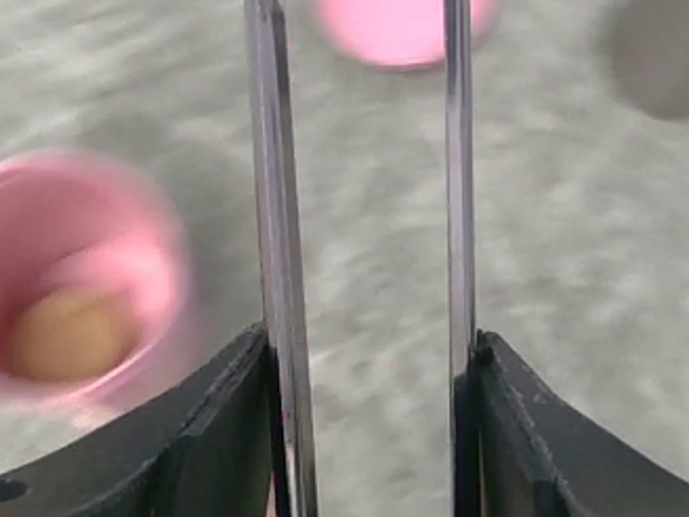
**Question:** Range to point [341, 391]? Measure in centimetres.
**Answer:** About 50.4 centimetres

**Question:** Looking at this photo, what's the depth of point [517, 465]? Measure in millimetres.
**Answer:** About 86 millimetres

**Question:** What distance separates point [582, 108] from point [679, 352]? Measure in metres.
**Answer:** About 0.180 metres

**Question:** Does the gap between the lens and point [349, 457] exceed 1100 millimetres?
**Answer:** No

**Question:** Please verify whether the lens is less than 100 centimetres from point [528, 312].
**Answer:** Yes

